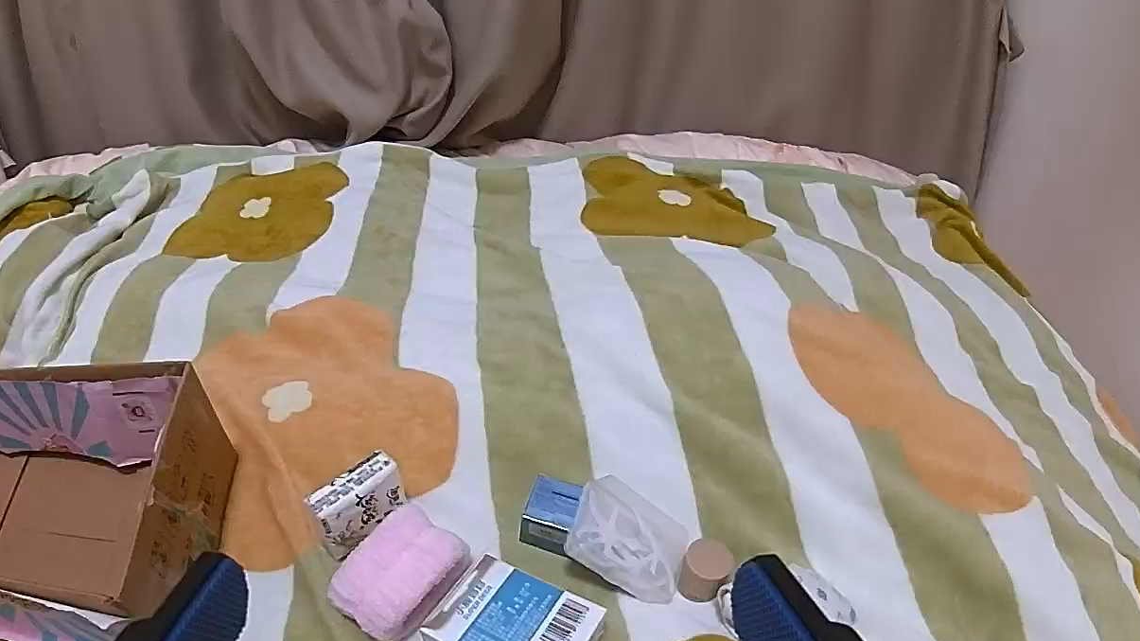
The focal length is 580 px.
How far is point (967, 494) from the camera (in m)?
0.298
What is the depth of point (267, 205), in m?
0.727
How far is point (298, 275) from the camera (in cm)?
61.0
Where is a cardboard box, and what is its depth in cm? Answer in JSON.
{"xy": [76, 529], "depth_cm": 36.2}
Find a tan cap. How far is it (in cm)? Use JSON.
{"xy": [707, 568], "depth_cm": 33.3}
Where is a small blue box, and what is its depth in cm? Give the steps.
Pixel: (554, 500)
Opposite edges: (539, 547), (559, 480)
Span in pixels = sqrt((559 - 539)**2 + (547 - 480)**2) = 70 px
Actual span ~ 4.5 cm
Distance = focal length * actual span / span in pixels = 580 * 4.5 / 70 = 37.3 cm
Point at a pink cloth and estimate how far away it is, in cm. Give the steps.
Pixel: (396, 577)
Opposite edges: (361, 542), (436, 604)
Span in pixels = sqrt((436 - 361)**2 + (604 - 542)**2) = 97 px
Actual span ~ 5.6 cm
Distance = focal length * actual span / span in pixels = 580 * 5.6 / 97 = 33.5 cm
